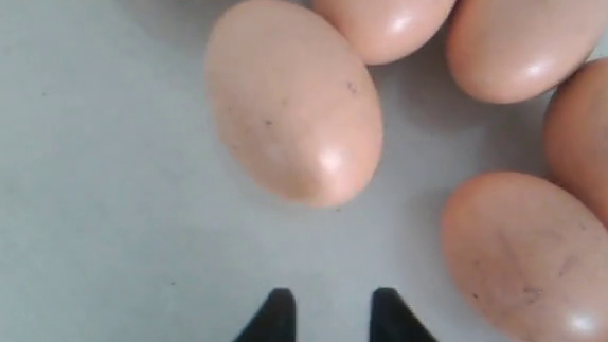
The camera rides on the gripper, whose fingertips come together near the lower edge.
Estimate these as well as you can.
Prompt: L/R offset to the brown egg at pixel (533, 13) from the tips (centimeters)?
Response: right 5 cm

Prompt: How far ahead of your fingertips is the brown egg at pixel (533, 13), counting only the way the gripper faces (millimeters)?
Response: 41 mm

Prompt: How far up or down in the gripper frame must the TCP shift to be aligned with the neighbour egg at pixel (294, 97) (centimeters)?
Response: up 5 cm

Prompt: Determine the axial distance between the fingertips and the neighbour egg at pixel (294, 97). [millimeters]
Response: 18 mm

